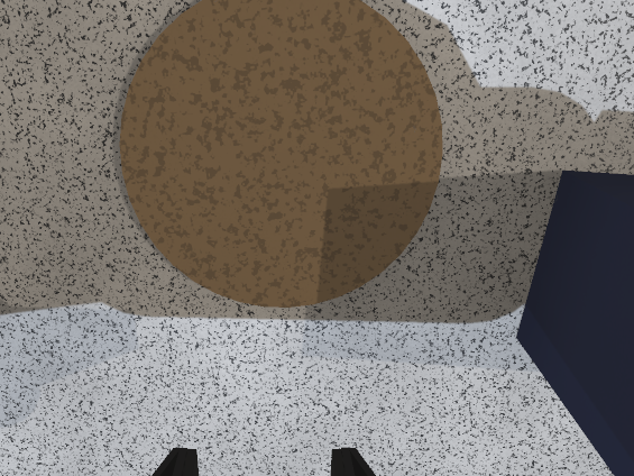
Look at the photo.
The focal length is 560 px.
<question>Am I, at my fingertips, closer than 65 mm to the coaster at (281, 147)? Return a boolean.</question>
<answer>false</answer>
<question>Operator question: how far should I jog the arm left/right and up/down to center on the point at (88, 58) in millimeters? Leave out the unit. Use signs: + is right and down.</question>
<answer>(-54, -83)</answer>
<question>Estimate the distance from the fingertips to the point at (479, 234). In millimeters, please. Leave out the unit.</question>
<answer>111</answer>
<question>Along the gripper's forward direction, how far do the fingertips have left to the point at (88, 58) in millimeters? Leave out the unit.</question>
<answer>86</answer>
